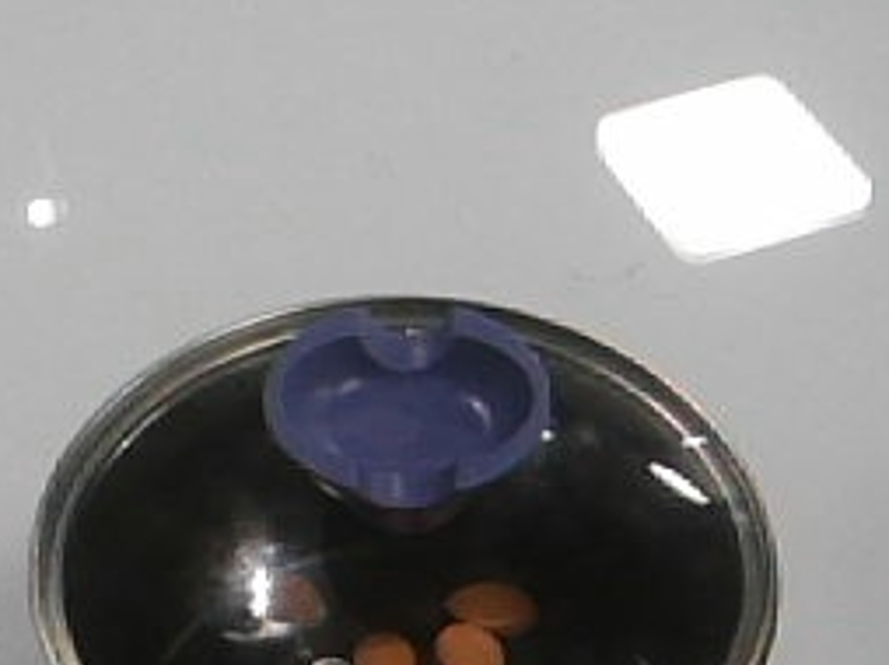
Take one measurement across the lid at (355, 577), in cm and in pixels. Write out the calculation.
Physical size ≈ 16.6 cm
Edge pixels: (36, 577), (771, 577)
Size in pixels = 771 - 36 = 735 px
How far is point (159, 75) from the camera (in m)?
0.678
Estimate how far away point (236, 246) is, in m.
0.609
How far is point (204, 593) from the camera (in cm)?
46.0
